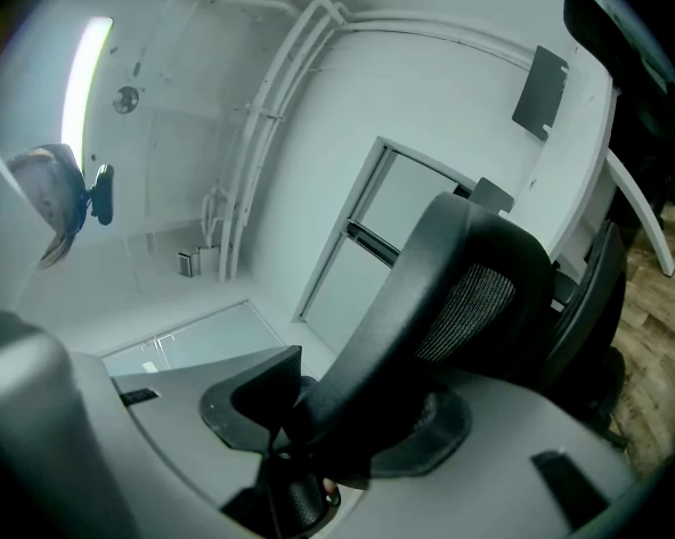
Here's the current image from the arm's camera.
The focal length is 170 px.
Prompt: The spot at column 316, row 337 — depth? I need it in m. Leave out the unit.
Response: 2.05

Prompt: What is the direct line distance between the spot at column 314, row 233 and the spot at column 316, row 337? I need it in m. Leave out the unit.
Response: 1.28

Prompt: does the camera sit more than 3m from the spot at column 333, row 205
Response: no

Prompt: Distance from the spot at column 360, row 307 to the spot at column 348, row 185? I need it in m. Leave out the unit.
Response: 1.09

